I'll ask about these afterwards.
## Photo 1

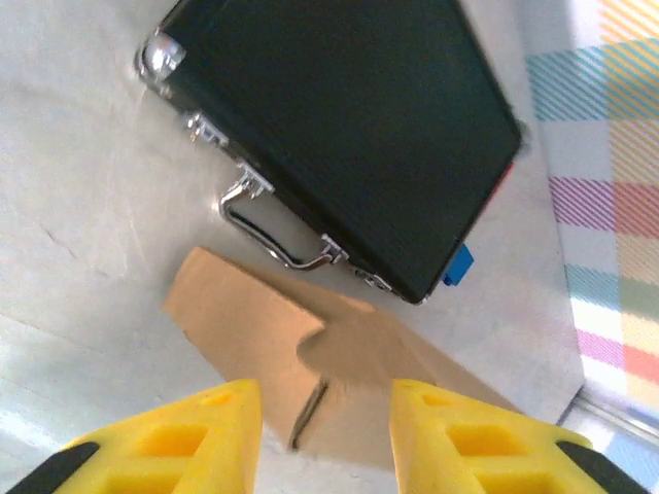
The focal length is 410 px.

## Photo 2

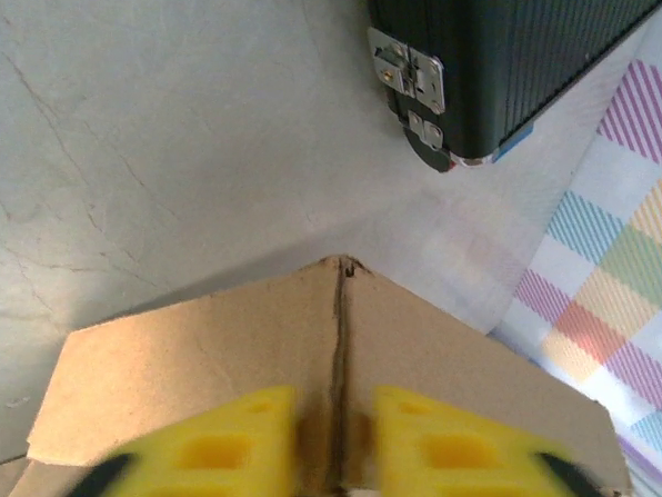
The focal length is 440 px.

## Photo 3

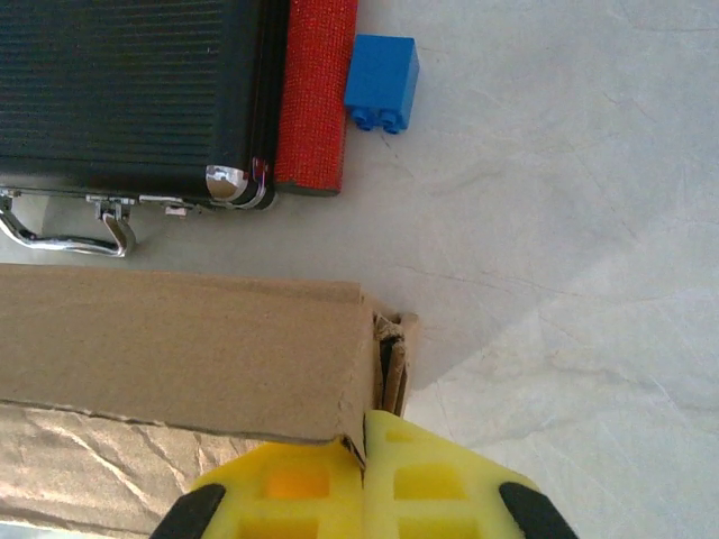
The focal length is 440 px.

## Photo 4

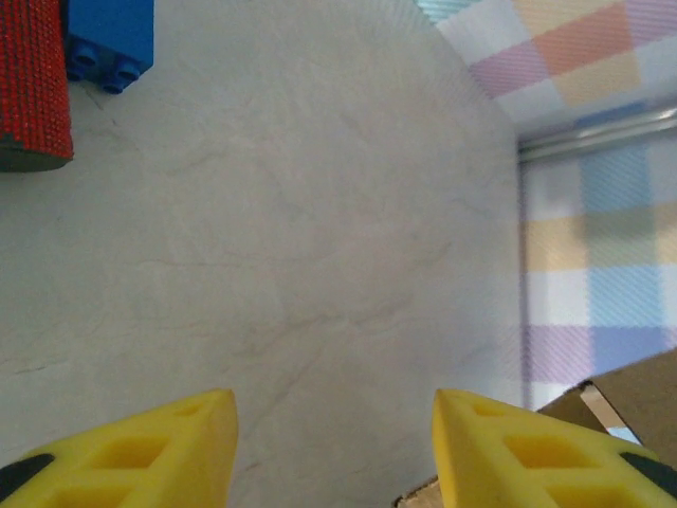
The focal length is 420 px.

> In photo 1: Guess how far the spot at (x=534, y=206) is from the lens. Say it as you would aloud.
five hundred sixty-six millimetres
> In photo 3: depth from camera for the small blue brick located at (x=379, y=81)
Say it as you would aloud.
two hundred thirty millimetres
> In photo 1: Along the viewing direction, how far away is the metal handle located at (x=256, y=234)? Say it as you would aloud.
three hundred nineteen millimetres
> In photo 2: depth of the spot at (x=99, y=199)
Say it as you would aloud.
one hundred sixty-four millimetres
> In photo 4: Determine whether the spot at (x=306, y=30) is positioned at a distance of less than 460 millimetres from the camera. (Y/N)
Y
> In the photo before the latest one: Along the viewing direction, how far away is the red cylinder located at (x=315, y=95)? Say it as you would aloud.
two hundred thirty-three millimetres
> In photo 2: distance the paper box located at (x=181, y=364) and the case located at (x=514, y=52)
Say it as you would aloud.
one hundred fifty-seven millimetres
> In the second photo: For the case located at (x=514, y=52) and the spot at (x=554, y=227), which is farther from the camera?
the spot at (x=554, y=227)
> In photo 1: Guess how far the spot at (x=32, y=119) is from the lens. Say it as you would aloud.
two hundred thirty millimetres
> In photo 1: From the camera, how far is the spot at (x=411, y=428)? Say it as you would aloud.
seventy-three millimetres
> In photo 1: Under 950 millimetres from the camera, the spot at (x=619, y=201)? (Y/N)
Y
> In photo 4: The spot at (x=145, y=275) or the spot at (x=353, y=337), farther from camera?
the spot at (x=353, y=337)
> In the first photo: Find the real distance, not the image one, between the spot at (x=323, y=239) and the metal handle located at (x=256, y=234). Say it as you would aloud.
fifty-four millimetres
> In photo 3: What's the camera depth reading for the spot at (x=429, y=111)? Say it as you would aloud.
two hundred fifty-five millimetres
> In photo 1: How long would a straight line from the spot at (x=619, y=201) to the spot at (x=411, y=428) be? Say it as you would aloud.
five hundred eighty-five millimetres
